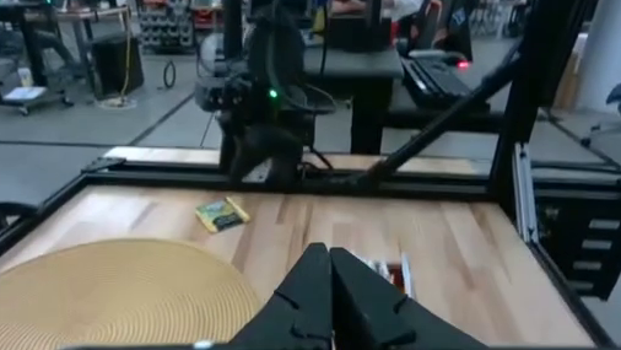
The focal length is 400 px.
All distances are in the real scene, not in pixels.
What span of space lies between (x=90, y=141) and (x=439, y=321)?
358.1cm

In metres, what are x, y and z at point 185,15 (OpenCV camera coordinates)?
(-1.527, -1.949, 4.888)

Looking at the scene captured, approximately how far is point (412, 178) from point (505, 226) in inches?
6.68

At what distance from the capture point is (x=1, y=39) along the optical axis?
3.996 m

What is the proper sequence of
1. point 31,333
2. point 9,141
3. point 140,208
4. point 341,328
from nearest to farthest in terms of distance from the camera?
1. point 341,328
2. point 31,333
3. point 140,208
4. point 9,141

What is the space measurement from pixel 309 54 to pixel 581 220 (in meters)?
0.740

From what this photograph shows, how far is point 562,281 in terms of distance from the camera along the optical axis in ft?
1.606

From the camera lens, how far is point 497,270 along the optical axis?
1.684 feet

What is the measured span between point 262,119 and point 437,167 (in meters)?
0.403

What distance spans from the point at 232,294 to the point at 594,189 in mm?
621

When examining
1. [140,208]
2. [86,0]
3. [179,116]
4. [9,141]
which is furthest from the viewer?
[86,0]

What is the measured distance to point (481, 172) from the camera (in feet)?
2.517

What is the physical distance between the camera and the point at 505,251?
1.811ft

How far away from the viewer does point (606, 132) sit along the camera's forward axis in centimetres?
314.7

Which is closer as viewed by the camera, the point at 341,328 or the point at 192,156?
the point at 341,328

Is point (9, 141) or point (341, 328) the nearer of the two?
point (341, 328)

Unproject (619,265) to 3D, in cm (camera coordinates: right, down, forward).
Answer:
(52.6, 15.5, 68.3)

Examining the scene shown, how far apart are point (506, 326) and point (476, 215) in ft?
0.769

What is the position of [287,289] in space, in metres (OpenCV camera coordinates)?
(-0.005, 0.022, 0.077)

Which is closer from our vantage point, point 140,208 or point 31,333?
point 31,333

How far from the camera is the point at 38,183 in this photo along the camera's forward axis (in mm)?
2510

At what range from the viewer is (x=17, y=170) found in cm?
266.9

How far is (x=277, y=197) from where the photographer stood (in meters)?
0.681
